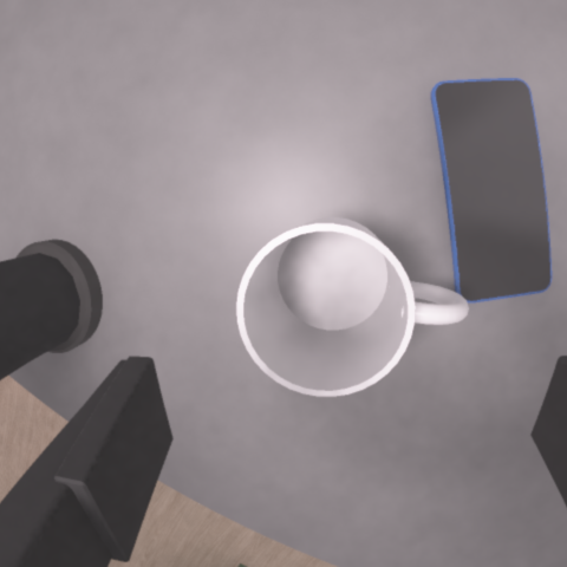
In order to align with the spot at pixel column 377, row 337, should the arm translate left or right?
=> Right, I think.
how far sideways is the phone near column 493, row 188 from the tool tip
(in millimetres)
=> For the phone near column 493, row 188: 103 mm right.
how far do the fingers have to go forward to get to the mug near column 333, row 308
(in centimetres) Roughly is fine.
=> 18 cm along the approach axis.
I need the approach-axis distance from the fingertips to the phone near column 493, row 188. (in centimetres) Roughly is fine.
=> Roughly 19 cm ahead of the tips.
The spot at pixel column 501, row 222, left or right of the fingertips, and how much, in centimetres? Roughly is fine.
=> Something like 11 cm right.
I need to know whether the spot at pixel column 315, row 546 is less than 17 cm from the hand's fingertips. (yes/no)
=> no
